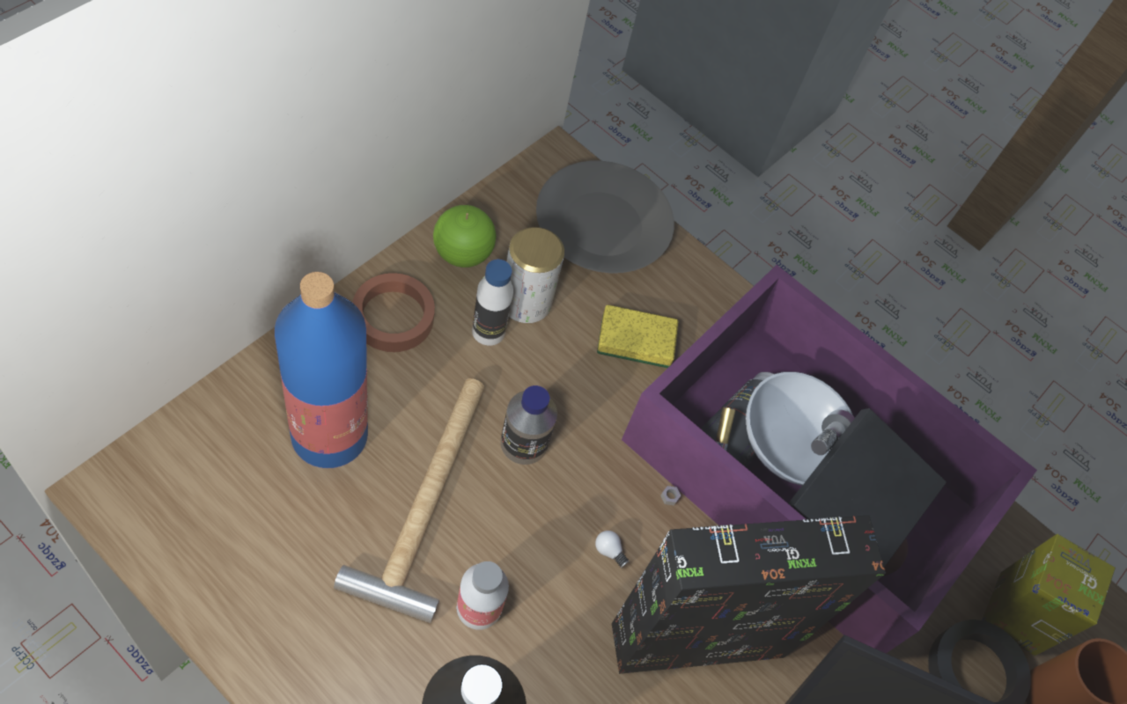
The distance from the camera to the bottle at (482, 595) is one hundred eleven centimetres.
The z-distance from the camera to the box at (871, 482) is one hundred twenty-two centimetres.
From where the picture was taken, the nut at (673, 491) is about one hundred thirty centimetres away.
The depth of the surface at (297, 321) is one hundred four centimetres.
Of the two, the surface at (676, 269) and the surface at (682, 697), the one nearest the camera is the surface at (682, 697).
